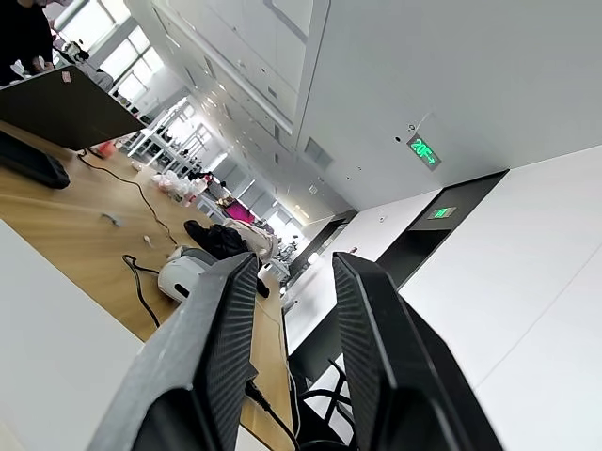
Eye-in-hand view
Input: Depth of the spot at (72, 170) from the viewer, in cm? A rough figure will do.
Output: The camera is 75 cm from the spot at (72, 170).
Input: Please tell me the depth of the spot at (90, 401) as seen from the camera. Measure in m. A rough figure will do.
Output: Roughly 0.28 m.
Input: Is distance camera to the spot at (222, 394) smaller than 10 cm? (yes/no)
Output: yes
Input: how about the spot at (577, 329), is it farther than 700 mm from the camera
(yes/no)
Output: yes
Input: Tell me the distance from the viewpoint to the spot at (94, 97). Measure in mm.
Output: Estimated at 685 mm.
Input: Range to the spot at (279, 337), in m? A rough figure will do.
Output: Maybe 0.92 m.
